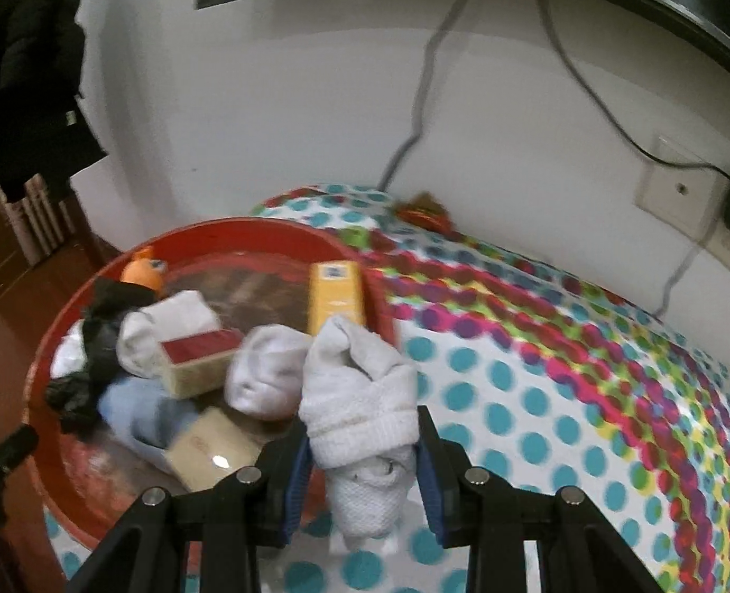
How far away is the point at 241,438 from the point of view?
5.67 inches

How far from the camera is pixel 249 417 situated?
7.83 inches

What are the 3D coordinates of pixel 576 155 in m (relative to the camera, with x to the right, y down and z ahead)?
(0.211, -0.147, 0.253)

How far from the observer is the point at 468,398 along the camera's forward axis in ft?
0.70

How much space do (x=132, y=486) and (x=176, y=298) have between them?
5.82 inches

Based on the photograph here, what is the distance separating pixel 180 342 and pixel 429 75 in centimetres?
34.3

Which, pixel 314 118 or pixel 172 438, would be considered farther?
pixel 314 118

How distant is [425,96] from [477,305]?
0.23 m

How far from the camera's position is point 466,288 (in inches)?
11.71

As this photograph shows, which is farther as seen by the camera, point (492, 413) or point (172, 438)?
point (492, 413)

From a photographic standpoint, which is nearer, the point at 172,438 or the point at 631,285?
the point at 172,438

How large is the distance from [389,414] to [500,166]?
12.28 inches

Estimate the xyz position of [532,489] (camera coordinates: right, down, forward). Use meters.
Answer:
(0.109, 0.121, 0.161)

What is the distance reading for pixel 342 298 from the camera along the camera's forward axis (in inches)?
8.34

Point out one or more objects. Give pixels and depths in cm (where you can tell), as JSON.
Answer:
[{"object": "wall socket", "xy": [682, 188]}, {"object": "round red tray", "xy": [240, 225], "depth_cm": 32.4}, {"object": "rolled white sock", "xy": [359, 384], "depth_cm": 10.3}]

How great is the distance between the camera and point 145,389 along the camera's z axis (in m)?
0.17

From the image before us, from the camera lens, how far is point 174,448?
0.14 metres

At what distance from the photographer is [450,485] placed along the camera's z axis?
67 millimetres
